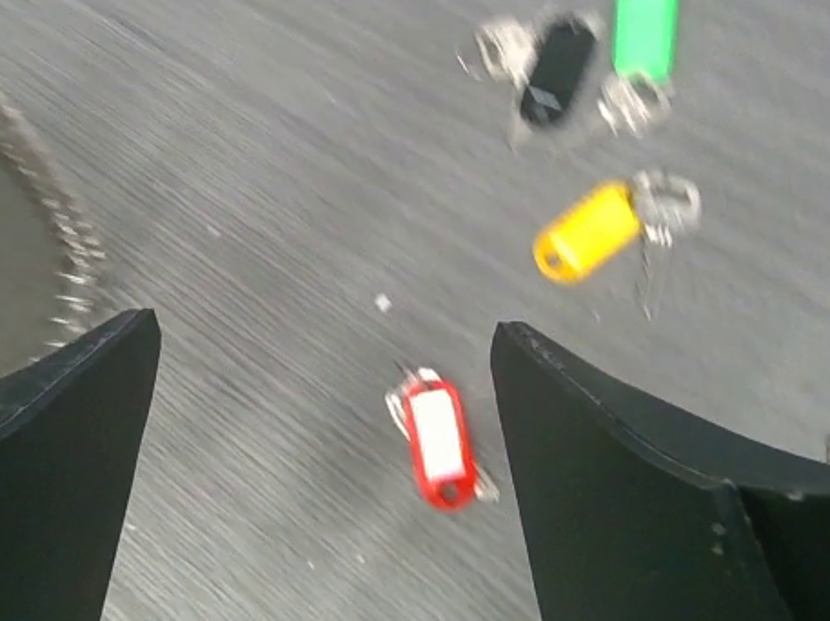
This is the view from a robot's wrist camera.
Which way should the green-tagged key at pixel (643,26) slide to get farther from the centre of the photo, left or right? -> right
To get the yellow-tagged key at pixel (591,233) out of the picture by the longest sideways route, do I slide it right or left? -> left
